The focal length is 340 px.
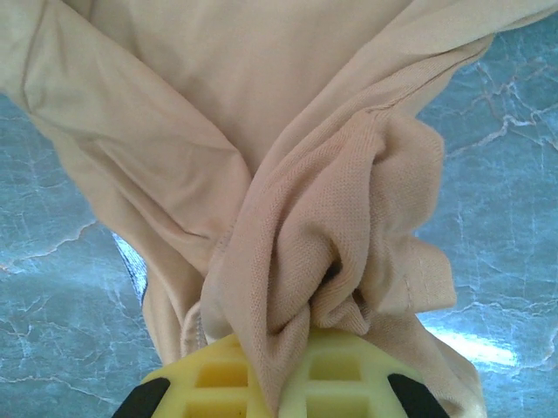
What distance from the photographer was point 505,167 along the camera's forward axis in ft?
0.531

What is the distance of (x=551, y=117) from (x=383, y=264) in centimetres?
14.1

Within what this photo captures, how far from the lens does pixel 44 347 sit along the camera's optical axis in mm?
204

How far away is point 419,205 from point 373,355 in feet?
0.106

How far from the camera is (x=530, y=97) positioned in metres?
0.156

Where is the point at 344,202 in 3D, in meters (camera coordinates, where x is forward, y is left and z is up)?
(0.068, -0.014, 0.001)

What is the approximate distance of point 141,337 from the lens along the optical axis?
0.196 meters

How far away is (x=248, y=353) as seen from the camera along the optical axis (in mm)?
66

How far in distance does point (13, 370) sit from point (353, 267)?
0.239m

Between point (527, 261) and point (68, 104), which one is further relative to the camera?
point (527, 261)

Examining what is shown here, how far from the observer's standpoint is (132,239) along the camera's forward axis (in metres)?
0.163

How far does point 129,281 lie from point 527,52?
0.752ft

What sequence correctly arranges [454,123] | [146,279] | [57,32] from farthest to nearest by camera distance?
[146,279], [454,123], [57,32]

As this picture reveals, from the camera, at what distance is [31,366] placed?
8.14 inches

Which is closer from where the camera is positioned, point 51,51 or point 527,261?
point 51,51

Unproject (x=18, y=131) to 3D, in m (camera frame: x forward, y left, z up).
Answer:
(0.187, 0.141, 0.043)

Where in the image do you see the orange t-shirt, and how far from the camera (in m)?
[262,131], 0.172 m

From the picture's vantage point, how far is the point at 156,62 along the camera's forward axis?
0.174 m
